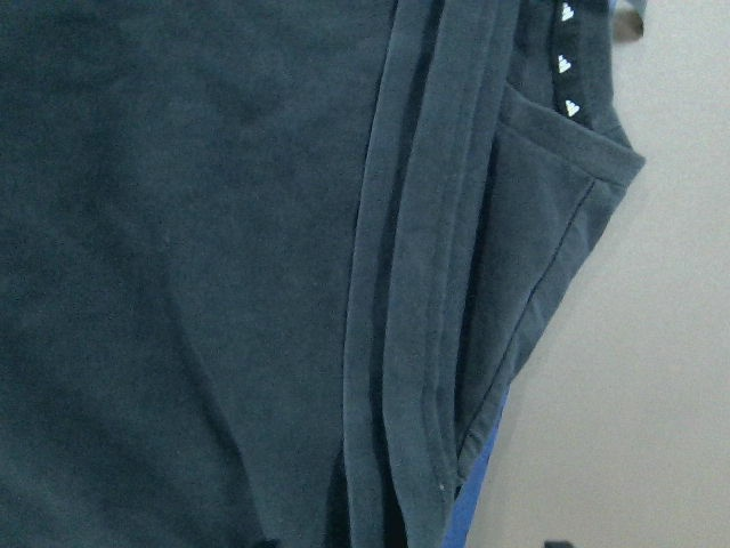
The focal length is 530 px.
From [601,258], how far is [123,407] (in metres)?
0.19

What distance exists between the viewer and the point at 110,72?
0.582 feet

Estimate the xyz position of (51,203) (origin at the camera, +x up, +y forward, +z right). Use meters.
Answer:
(0.022, 0.170, -0.102)

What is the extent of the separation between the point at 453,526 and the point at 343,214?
120 mm

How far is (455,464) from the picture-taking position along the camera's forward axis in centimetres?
18.7

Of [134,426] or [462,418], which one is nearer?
[134,426]

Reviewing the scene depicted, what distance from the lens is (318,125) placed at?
191mm

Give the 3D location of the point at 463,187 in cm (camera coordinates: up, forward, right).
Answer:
(3.2, 19.9, 3.7)

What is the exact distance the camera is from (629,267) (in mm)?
217

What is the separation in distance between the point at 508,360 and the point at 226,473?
4.20 inches

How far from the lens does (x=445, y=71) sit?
200 mm

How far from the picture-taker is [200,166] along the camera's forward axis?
0.18 meters

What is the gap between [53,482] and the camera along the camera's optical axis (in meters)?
0.16

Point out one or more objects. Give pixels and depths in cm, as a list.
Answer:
- collar (566, 91): 20.8 cm
- stacked hems (400, 285): 19.1 cm

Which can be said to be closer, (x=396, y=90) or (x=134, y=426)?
(x=134, y=426)

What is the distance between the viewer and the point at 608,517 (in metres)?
0.21

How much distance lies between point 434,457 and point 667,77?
18.7 cm
